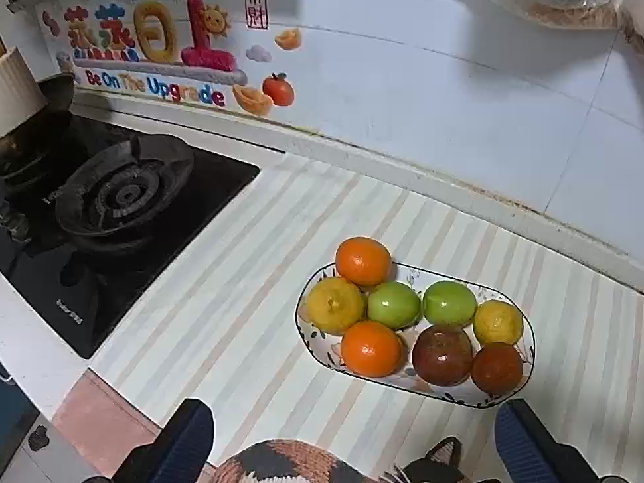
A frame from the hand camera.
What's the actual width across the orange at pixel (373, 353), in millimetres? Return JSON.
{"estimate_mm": 63}
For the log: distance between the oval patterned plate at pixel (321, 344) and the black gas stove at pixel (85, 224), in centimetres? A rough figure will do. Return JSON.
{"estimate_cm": 42}
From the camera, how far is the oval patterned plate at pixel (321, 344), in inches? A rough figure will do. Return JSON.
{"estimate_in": 18}
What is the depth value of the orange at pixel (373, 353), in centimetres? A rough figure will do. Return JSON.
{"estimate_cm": 40}
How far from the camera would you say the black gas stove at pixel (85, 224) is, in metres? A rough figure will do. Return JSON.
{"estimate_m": 0.53}
